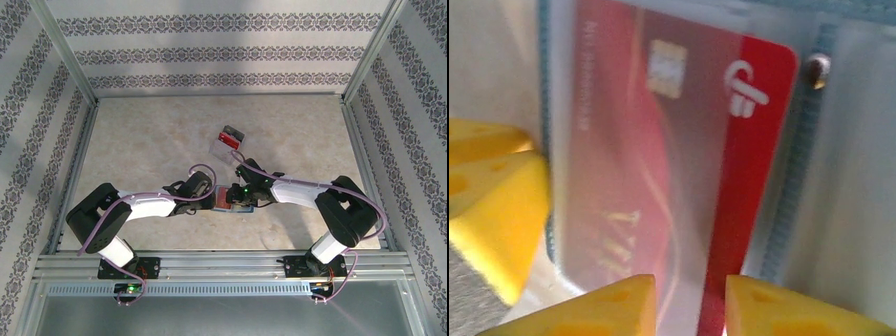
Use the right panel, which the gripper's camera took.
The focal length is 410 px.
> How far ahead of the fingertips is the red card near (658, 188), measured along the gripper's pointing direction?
About 14 millimetres.
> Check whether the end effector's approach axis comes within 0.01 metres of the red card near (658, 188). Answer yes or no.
no
